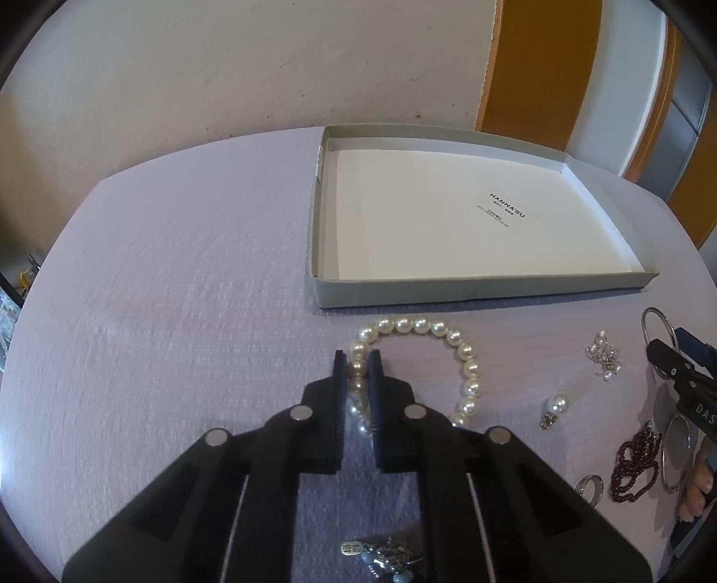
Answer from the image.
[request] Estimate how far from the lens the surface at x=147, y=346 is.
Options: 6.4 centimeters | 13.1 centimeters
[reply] 13.1 centimeters
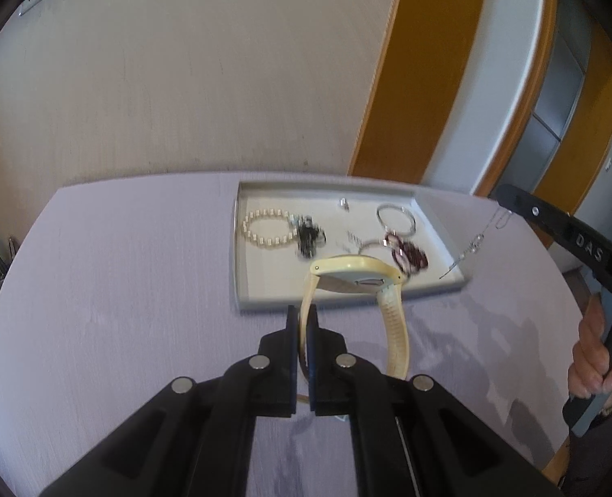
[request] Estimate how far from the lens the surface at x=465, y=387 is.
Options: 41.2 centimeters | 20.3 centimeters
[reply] 20.3 centimeters
